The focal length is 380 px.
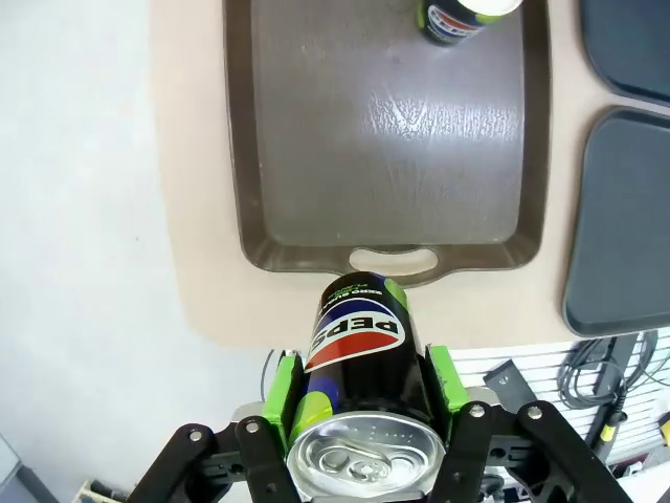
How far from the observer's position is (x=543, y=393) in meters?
0.61

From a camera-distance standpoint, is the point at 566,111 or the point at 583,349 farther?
the point at 583,349

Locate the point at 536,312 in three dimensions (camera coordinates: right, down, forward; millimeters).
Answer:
(227, 63, 385)

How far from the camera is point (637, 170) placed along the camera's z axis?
312 mm

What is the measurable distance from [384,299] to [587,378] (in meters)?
0.65

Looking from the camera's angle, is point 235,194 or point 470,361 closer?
point 235,194

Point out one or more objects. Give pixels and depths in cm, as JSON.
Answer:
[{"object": "soda can", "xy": [358, 336], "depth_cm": 15.2}, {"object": "brown tray", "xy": [313, 157], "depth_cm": 34.0}]

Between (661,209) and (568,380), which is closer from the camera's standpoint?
(661,209)

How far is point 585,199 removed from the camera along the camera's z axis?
1.083 ft

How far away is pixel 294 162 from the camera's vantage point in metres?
0.34

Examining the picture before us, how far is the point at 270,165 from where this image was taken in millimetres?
345

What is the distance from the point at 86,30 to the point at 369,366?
473mm

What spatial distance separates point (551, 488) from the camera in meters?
0.09

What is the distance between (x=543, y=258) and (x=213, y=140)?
0.36 metres

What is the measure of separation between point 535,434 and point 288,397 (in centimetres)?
8.8

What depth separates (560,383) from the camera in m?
0.59

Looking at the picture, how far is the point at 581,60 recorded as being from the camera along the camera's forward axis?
28.1cm

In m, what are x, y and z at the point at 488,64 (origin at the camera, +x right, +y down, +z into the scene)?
(0.138, -0.173, 0.293)
